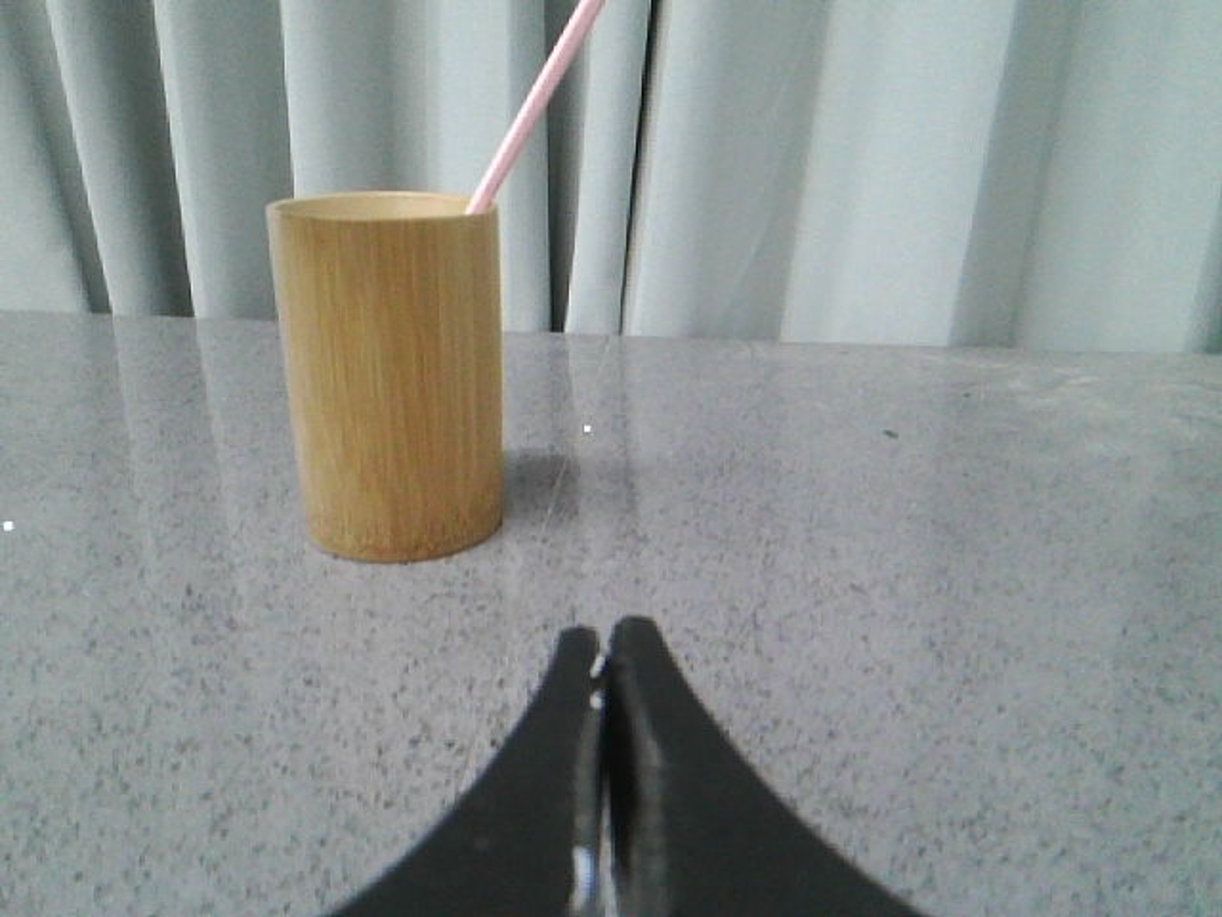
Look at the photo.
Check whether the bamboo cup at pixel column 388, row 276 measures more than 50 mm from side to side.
Yes

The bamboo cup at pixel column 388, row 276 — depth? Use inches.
It's 12.5 in away.

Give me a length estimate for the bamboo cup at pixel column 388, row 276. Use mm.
I'd guess 147 mm.

